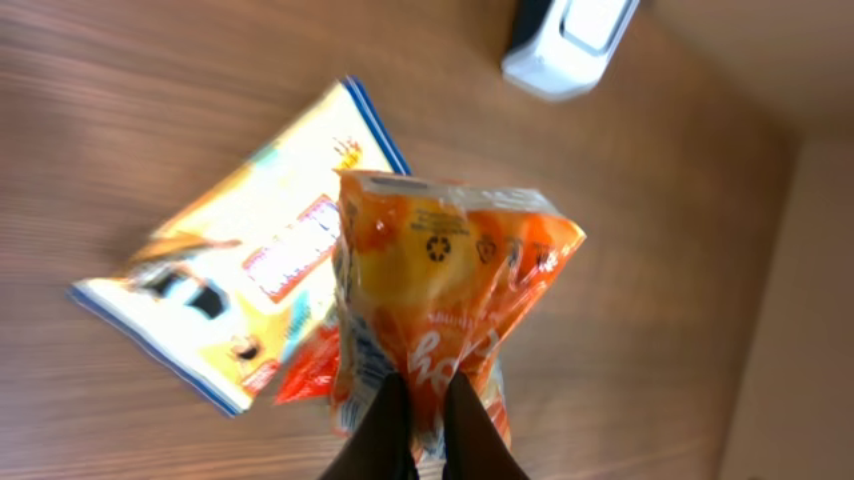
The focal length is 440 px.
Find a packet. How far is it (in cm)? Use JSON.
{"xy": [220, 295], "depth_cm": 27.6}
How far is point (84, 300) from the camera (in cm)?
26.8
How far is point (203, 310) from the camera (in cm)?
27.2
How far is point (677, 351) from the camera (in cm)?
69.4
